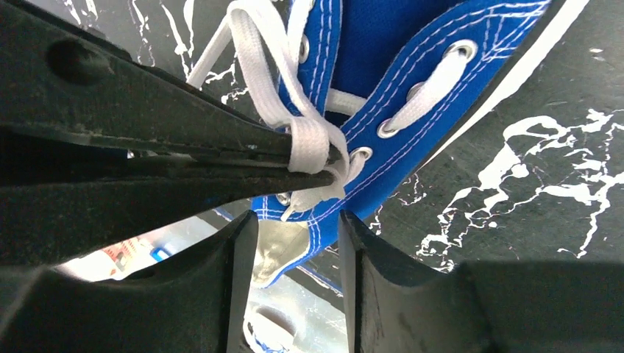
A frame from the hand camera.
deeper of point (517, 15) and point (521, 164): point (521, 164)
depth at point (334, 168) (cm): 11.2
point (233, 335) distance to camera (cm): 10.9
